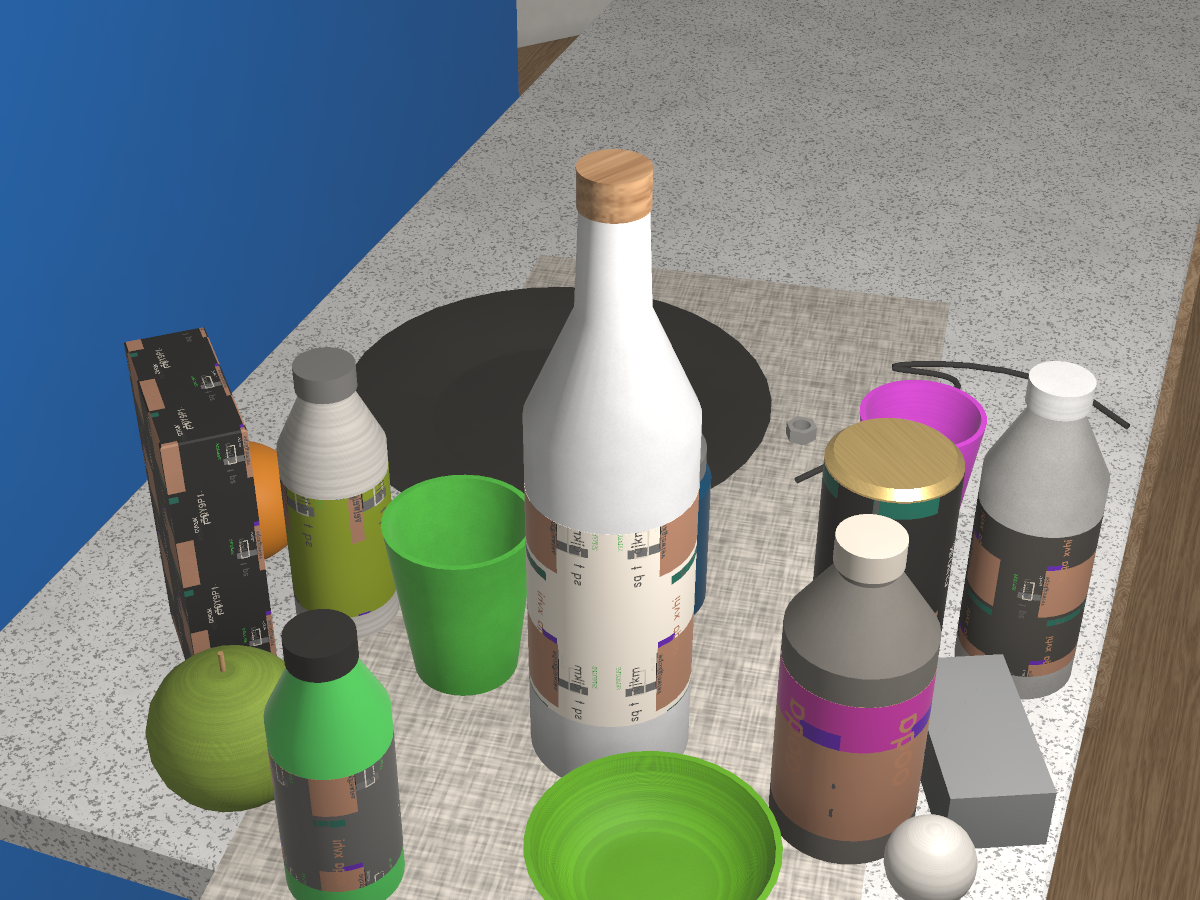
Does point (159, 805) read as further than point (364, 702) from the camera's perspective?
Yes

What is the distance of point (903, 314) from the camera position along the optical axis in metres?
1.20

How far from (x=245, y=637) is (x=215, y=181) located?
69.6 centimetres

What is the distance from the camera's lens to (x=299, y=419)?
0.88 meters

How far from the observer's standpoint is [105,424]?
1.39 meters

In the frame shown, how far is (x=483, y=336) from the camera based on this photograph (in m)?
1.16

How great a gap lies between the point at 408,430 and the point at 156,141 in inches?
17.11

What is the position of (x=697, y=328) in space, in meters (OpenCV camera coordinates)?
(0.061, -0.077, 1.157)

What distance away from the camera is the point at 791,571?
0.98 metres

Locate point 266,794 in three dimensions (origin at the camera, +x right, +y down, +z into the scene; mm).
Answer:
(-148, 153, 818)

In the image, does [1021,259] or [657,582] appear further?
[1021,259]

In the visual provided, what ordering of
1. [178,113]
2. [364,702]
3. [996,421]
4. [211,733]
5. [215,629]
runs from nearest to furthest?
1. [364,702]
2. [211,733]
3. [215,629]
4. [996,421]
5. [178,113]

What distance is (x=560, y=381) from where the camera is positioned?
749 mm

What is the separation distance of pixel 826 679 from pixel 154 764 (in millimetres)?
302

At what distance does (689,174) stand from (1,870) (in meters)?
0.73

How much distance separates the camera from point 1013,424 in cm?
85.2

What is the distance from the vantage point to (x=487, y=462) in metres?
1.06
